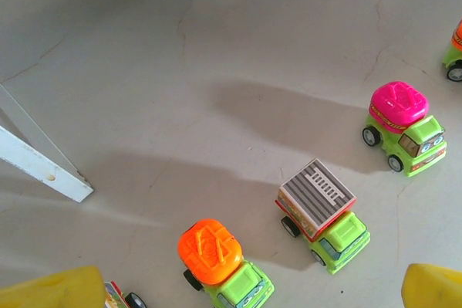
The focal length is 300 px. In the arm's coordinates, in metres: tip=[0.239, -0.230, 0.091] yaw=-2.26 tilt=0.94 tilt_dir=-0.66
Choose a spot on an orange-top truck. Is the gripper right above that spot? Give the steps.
Orange-top truck: at (224, 271)
Where the gripper would land: (258, 297)
Error right in the image ≈ -0.015 m
Error up in the image ≈ 0.010 m
Image right, in the arm's axes = (cos(yaw), sin(yaw)) = (cos(-2.26), sin(-2.26)) = (-0.636, -0.772)
Image up, in the arm's axes = (-sin(yaw), cos(yaw)) = (0.772, -0.636)
Move = error right * image right + error up * image up = -0.015 * (-0.636, -0.772) + 0.010 * (0.772, -0.636) = (0.017, 0.005) m
New position = tip + move = (0.239, -0.230) + (0.017, 0.005) = (0.256, -0.225) m
Distance to move = sqrt(0.017^2 + 0.005^2) = 0.018 m
Lined up (within 0.02 m)? 0.018 < 0.02, so yes
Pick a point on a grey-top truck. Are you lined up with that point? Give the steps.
Grey-top truck: at (320, 213)
Where the gripper would land: (258, 297)
Error right in the image ≈ 0.030 m
Error up in the image ≈ 0.035 m
Image right, in the arm's axes = (cos(yaw), sin(yaw)) = (cos(-2.26), sin(-2.26)) = (-0.636, -0.772)
Image up, in the arm's axes = (-sin(yaw), cos(yaw)) = (0.772, -0.636)
Move = error right * image right + error up * image up = 0.030 * (-0.636, -0.772) + 0.035 * (0.772, -0.636) = (0.008, -0.045) m
New position = tip + move = (0.239, -0.230) + (0.008, -0.045) = (0.247, -0.275) m
Distance to move = sqrt(0.008^2 + (-0.045)^2) = 0.046 m
Lined up (within 0.02 m)? 0.046 >= 0.02, so no
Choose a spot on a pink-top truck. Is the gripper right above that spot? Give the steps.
Pink-top truck: at (405, 125)
Where the gripper would land: (258, 297)
Error right in the image ≈ 0.084 m
Error up in the image ≈ 0.086 m
Image right, in the arm's axes = (cos(yaw), sin(yaw)) = (cos(-2.26), sin(-2.26)) = (-0.636, -0.772)
Image up, in the arm's axes = (-sin(yaw), cos(yaw)) = (0.772, -0.636)
Move = error right * image right + error up * image up = 0.084 * (-0.636, -0.772) + 0.086 * (0.772, -0.636) = (0.013, -0.120) m
New position = tip + move = (0.239, -0.230) + (0.013, -0.120) = (0.252, -0.350) m
Distance to move = sqrt(0.013^2 + (-0.120)^2) = 0.121 m
Lined up (within 0.02 m)? 0.121 >= 0.02, so no
